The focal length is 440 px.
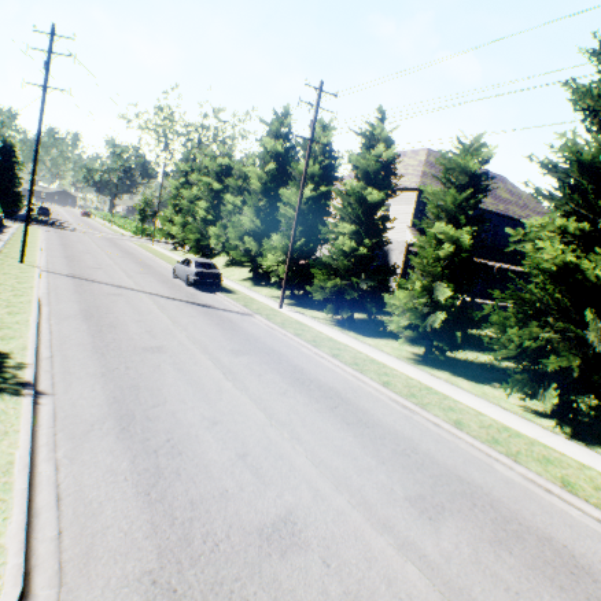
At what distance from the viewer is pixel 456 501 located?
25.5ft

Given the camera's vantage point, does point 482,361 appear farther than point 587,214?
Yes

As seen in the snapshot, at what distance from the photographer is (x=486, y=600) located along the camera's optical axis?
18.4ft

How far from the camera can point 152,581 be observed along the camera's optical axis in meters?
4.89

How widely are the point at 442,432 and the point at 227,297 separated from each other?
50.8 ft

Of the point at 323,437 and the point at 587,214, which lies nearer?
the point at 323,437

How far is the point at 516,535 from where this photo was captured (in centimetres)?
713

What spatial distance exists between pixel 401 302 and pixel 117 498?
517 inches

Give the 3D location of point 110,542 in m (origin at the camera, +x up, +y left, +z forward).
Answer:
(-2.83, 2.24, 5.32)

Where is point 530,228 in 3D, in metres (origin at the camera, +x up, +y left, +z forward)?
(2.22, -6.95, 13.33)

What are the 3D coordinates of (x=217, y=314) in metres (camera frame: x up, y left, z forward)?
(-0.58, 3.66, 19.32)

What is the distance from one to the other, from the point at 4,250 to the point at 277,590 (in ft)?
90.5

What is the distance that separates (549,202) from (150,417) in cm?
1263

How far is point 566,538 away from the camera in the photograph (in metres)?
7.34

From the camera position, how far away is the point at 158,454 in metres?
7.36

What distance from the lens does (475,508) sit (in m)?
7.68

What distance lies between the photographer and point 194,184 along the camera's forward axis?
4537cm

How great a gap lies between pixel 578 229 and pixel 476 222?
4.71 m

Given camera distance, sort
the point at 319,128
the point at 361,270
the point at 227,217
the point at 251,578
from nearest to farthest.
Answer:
the point at 251,578 → the point at 361,270 → the point at 319,128 → the point at 227,217

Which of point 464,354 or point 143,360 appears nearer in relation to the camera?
point 143,360

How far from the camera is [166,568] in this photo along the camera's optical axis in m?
5.10

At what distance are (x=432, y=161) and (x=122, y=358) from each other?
28694mm

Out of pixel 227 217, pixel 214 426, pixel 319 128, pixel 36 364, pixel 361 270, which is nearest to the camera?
pixel 214 426
